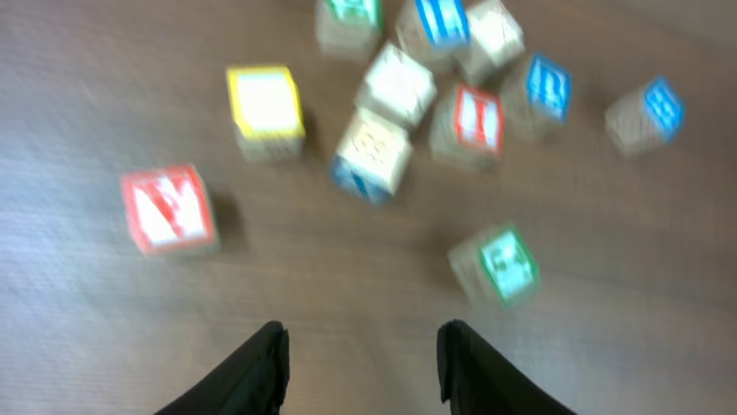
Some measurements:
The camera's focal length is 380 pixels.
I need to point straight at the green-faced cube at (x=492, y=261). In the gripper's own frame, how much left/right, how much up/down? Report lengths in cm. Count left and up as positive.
[-6.4, -3.7]
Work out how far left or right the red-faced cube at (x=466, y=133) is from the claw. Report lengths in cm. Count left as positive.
-5.5
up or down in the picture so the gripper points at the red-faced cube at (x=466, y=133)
up
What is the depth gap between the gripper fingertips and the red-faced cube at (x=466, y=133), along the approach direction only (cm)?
13.6
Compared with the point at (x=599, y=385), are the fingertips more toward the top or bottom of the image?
top
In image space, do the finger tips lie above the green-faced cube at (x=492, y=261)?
no
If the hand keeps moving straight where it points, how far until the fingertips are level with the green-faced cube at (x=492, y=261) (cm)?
9.1
